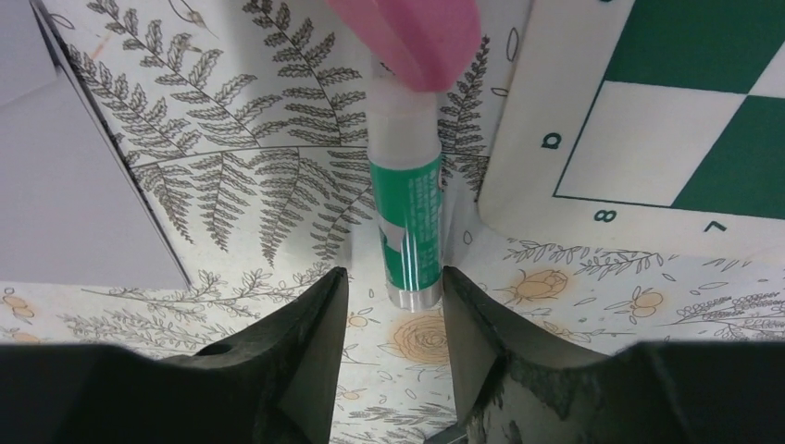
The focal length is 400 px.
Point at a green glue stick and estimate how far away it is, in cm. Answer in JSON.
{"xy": [404, 147], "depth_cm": 9.7}
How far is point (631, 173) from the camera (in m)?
0.117
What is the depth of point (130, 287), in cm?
17.1
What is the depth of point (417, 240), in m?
0.117
